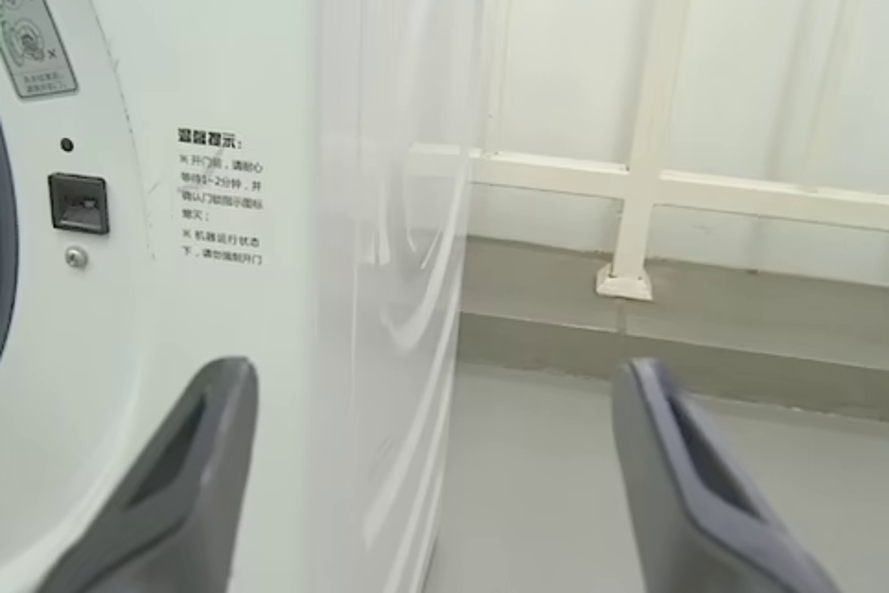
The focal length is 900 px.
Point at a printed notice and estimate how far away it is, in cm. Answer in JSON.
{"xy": [223, 177], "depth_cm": 30.9}
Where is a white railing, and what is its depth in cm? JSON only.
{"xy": [632, 181], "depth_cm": 125.7}
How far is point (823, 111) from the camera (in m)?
1.222
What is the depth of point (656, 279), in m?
1.369
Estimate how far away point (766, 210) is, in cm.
124.3
